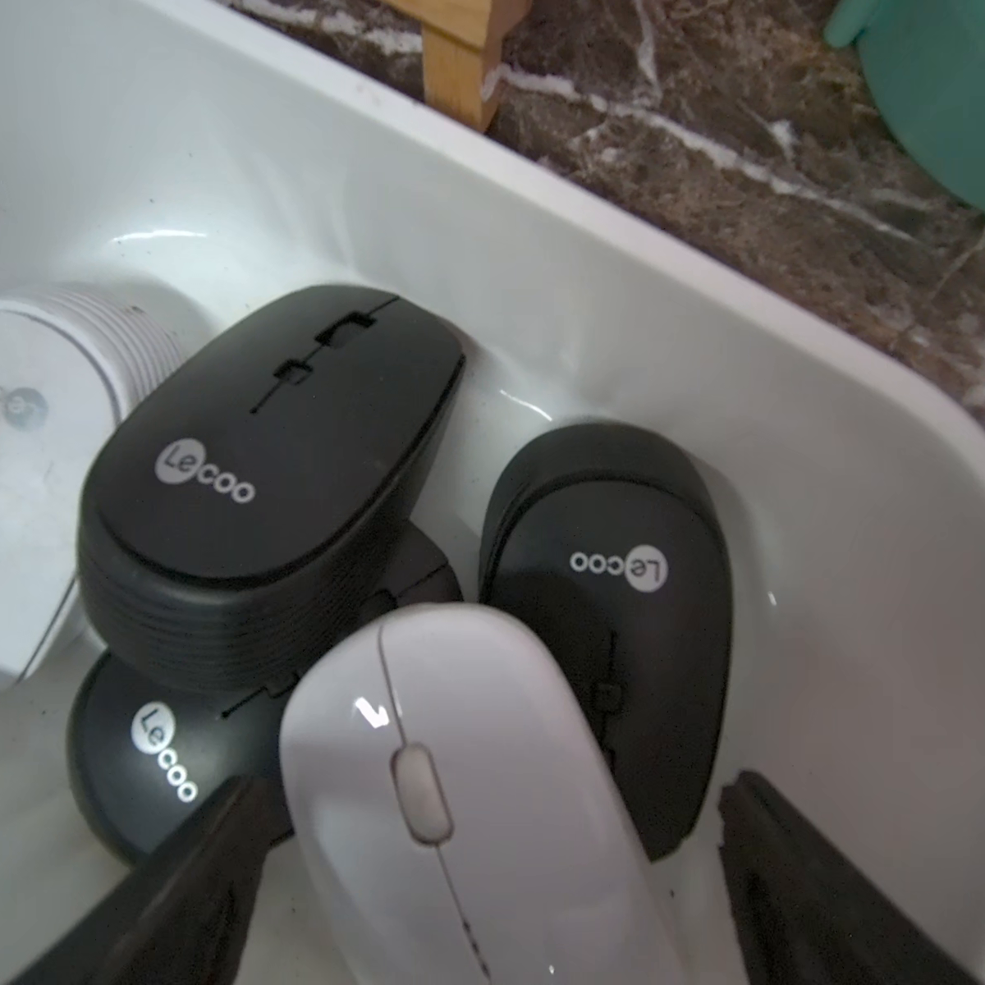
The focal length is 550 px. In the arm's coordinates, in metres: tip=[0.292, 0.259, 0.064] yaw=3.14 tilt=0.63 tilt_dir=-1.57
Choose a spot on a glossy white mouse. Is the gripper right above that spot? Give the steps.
Glossy white mouse: at (444, 683)
Going straight down, the gripper lands at: (486, 809)
Offset right in the image ≈ -0.008 m
Offset up in the image ≈ 0.020 m
Image right, in the arm's axes = (cos(yaw), sin(yaw)) = (cos(3.14), sin(3.14)) = (-1.000, 0.002)
Image up, in the arm's axes = (-sin(yaw), cos(yaw)) = (-0.002, -1.000)
Move = offset right * image right + offset up * image up = -0.008 * (-1.000, 0.002) + 0.020 * (-0.002, -1.000) = (0.008, -0.020) m
Target = tip + move = (0.292, 0.259) + (0.008, -0.020) = (0.300, 0.239) m
Distance to move = sqrt(0.008^2 + (-0.020)^2) = 0.022 m
Lined up (within 0.02 m)? 0.022 >= 0.02, so no
